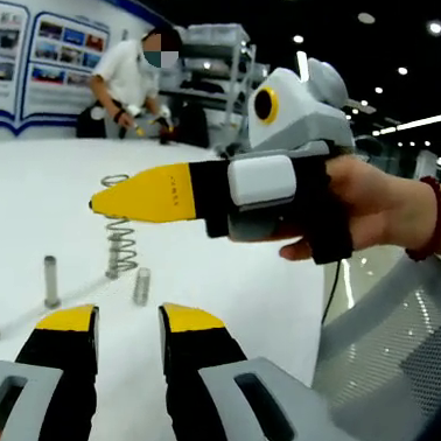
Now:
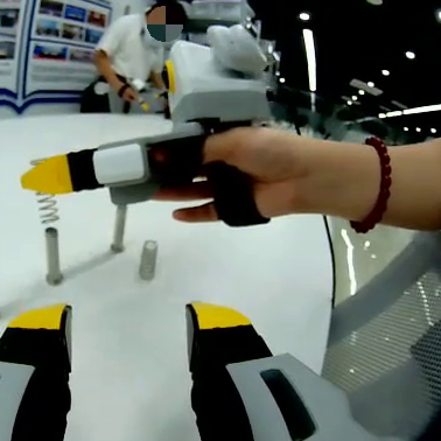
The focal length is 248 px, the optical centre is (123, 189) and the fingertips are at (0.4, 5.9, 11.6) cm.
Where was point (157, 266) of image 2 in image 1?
[150, 292]
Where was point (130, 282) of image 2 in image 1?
[124, 308]
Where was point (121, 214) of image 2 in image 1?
[115, 243]
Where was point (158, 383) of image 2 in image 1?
[146, 401]
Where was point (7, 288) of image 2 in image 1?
[7, 312]
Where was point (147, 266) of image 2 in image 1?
[141, 292]
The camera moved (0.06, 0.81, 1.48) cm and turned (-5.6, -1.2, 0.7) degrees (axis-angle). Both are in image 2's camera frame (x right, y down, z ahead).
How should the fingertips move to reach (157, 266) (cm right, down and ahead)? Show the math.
Same point in image 1: (150, 292)
Lens distortion: small
Corrected for the turn = (150, 292) rotated by (5.6, 1.2, -0.7) degrees = (155, 264)
Disparity in x = 155 - 157 = -2 px, too small to triangulate
Depth by eye ≈ 26.0 cm
Right of the camera ≈ 3.7 cm
Down from the camera ≈ 8.4 cm
From the fingertips = (right, down, depth) - fingertips = (3.7, 8.4, 26.0) - (0.4, 5.9, 11.6) = (3.3, 2.5, 14.4) cm
Would closing now pinch that exact spot? no
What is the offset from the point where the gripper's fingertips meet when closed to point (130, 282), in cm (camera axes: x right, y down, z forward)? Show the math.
Same point in image 1: (124, 308)
Lens distortion: too large to triangulate
Depth by eye ≈ 23.1 cm
Right of the camera ≈ 0.6 cm
Down from the camera ≈ 9.2 cm
From the fingertips = (right, down, depth) - fingertips = (0.6, 9.2, 23.1) - (0.4, 5.9, 11.6) = (0.2, 3.3, 11.5) cm
Would closing now pinch that exact spot? no
